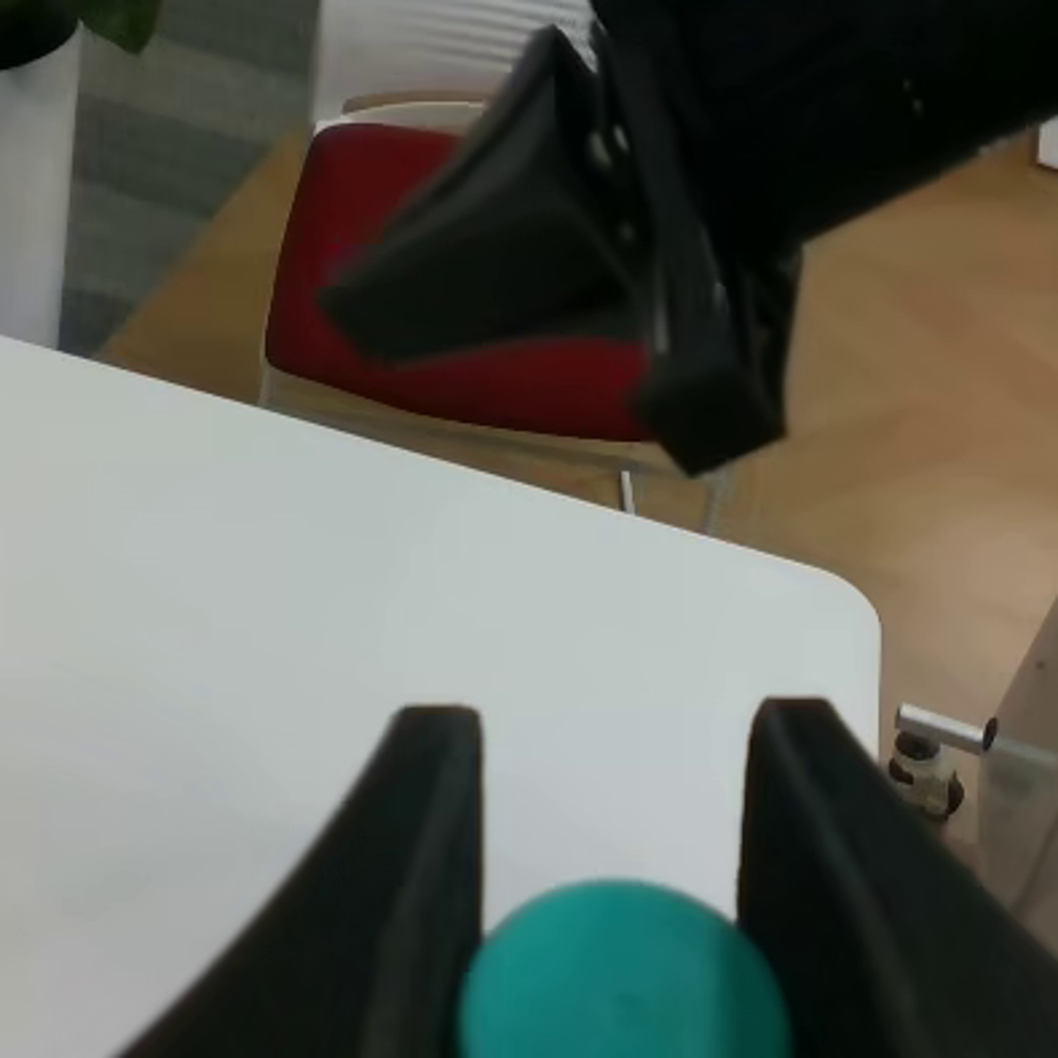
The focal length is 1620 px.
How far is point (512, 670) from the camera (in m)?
0.567
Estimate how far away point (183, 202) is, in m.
1.979
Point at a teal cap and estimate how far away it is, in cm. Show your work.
Pixel: (622, 987)
Endpoints: (472, 969), (767, 969)
Size in pixels = 767 - 472 = 295 px
Actual size ≈ 1.9 cm
Distance = focal length × actual size / size in pixels = 1620 × 1.9 / 295 = 10.4 cm
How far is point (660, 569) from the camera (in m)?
0.627
